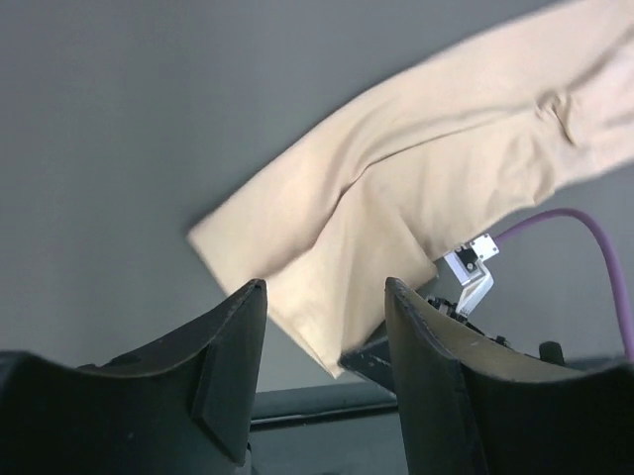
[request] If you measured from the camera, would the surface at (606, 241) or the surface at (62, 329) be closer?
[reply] the surface at (62, 329)
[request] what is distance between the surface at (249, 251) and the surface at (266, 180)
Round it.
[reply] 7 cm
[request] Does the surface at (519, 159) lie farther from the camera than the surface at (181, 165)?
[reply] yes
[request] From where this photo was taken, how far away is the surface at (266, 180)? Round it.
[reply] 37 cm
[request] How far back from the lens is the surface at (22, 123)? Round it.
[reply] 31 cm
